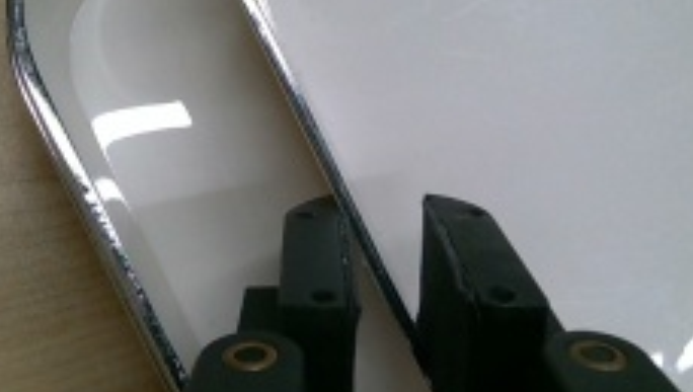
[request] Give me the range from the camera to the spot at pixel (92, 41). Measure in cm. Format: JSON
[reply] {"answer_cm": 9.4}
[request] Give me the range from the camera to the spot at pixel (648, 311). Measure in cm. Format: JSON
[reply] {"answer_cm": 13.3}
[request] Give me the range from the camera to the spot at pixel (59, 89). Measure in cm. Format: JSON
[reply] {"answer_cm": 9.0}
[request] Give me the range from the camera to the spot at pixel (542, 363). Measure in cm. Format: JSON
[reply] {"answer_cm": 6.8}
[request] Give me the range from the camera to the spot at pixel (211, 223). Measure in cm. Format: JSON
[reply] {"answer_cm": 9.2}
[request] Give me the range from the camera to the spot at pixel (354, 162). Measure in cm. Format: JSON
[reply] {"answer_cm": 10.7}
